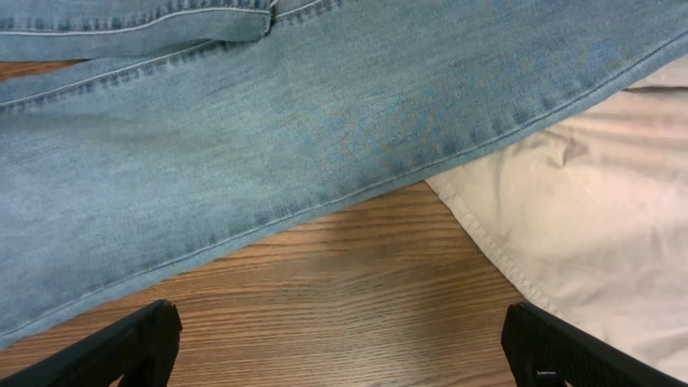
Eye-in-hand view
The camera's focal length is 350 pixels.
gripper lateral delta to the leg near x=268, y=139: 2 in to the left
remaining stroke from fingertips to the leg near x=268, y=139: 7 in
